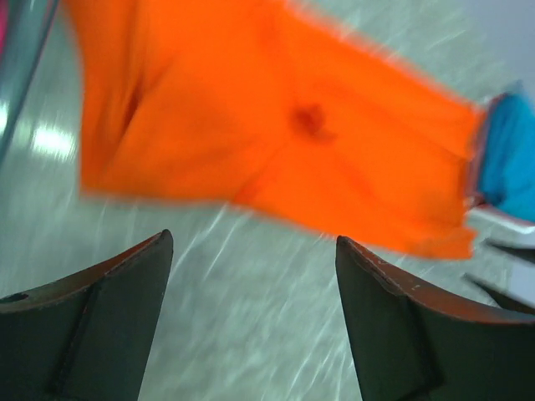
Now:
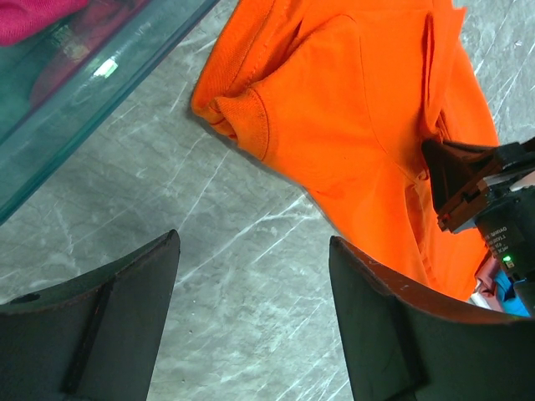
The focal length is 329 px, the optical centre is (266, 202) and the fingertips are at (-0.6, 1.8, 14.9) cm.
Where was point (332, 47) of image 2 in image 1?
[176, 84]
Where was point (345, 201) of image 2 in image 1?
[266, 193]
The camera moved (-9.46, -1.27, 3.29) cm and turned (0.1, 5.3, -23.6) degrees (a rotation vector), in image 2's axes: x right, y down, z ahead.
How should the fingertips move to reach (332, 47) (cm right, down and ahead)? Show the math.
Match in image 1: (176, 84)
Lens distortion: small
With the camera's turn undone = (176, 84) rotated by (-0.1, -5.3, 23.6) degrees = (200, 49)
Parallax in x = 200 - 332 = -132 px
Pixels from centre = 200 - 266 = -66 px
Depth = (focal length * move right - pixels from centre * move ahead) / parallax = (329 * (-9.46) - (-66) * 3.29) / (-132) = (-3112.34 - (-217.14)) / (-132) = -2895.2 / (-132) = 21.9 cm
Right of the camera: about 4.4 cm
Down from the camera: about -10.5 cm
From the fingertips = (right, down, depth) - fingertips = (4.4, -10.5, 21.9) - (-0.6, 1.8, 14.9) = (5.0, -12.3, 7.0) cm
Between the fingers? no
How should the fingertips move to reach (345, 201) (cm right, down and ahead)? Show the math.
Match in image 1: (266, 193)
Lens distortion: small
With the camera's turn undone = (266, 193) rotated by (-0.1, -5.3, 23.6) degrees = (240, 188)
Parallax in x = 240 - 345 = -105 px
Pixels from centre = 240 - 266 = -26 px
Depth = (focal length * move right - pixels from centre * move ahead) / parallax = (329 * (-9.46) - (-26) * 3.29) / (-105) = (-3112.34 - (-85.54)) / (-105) = -3026.8 / (-105) = 28.8 cm
Right of the camera = (x - centre x) * depth / focal length = (345 - 266) * 28.8 / 329 = 6.9 cm
Down from the camera = (y - centre y) * depth / focal length = (201 - 202) * 28.8 / 329 = -0.1 cm
From the fingertips = (right, down, depth) - fingertips = (6.9, -0.1, 28.8) - (-0.6, 1.8, 14.9) = (7.5, -1.9, 13.9) cm
Between the fingers? no
